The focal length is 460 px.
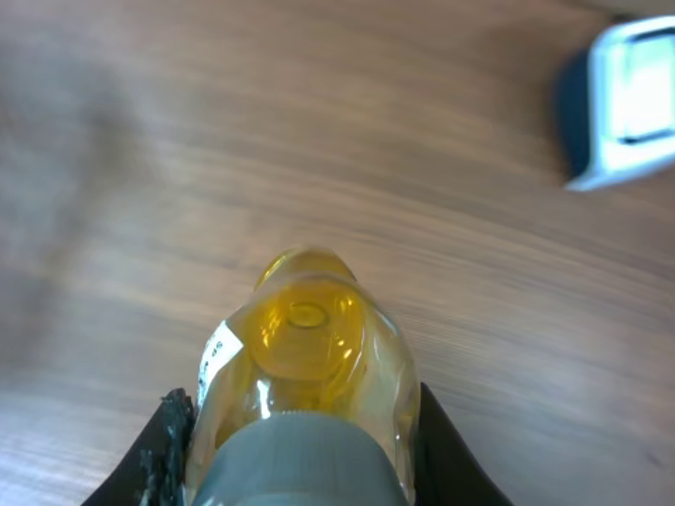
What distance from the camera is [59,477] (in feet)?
1.141

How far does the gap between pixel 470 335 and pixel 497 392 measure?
0.057 m

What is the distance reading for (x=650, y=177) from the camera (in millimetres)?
460

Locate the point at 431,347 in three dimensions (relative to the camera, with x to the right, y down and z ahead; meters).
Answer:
(0.082, 0.084, 0.408)

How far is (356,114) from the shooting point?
16.24 inches

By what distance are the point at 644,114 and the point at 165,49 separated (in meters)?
0.402

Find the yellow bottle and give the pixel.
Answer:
[307,331]

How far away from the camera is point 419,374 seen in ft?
1.329

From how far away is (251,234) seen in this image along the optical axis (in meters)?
0.388

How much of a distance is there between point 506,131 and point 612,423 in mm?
288

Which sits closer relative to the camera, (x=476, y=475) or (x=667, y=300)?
(x=476, y=475)

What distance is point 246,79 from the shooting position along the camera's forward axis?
397mm

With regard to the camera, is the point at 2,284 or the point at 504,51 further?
the point at 504,51

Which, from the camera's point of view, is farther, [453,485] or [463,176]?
[463,176]

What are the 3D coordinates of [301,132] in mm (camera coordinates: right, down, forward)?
(-32, -106, 403)

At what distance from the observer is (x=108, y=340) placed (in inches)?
14.24

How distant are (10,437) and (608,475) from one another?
0.517 m

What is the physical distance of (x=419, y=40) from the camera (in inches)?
16.86
